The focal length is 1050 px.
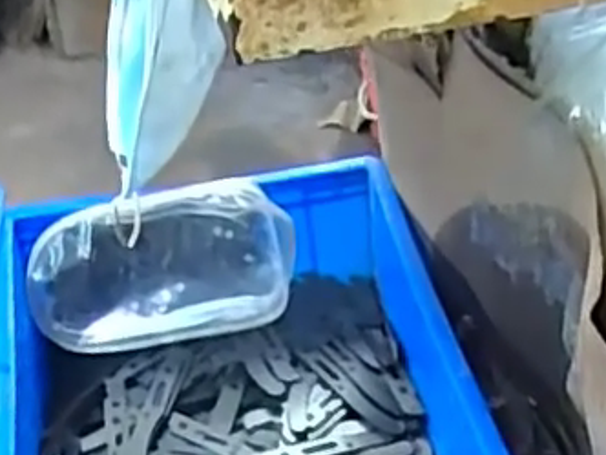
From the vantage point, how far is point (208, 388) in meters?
0.773

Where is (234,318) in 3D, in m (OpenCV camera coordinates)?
(-0.051, 0.068, 0.784)

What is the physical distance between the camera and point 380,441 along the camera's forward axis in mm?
712

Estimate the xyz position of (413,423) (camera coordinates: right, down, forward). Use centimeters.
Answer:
(7.3, 13.1, 72.6)

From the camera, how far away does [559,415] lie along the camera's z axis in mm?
688

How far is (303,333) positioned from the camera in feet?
2.599

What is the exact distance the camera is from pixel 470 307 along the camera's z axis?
74.0 cm

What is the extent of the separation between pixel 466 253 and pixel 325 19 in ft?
0.950

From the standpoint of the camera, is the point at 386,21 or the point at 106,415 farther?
the point at 106,415

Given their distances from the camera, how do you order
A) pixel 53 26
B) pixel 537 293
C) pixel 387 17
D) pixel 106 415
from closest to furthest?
pixel 387 17
pixel 537 293
pixel 106 415
pixel 53 26

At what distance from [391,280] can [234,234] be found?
0.126m

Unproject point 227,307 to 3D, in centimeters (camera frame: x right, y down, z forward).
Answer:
(-5.7, 6.0, 78.3)

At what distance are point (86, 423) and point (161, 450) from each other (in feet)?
0.215

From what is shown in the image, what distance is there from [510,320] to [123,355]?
278 millimetres

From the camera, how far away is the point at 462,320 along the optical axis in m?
0.755

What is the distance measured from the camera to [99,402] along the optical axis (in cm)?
75.0

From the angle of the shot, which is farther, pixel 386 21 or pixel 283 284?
pixel 283 284

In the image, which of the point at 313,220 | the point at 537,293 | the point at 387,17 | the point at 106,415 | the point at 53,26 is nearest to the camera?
the point at 387,17

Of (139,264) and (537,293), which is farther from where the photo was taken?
(139,264)

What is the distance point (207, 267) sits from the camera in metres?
0.778

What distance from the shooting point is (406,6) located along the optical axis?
448mm

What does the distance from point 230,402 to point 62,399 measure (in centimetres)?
12.3

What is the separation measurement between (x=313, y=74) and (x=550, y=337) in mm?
1485
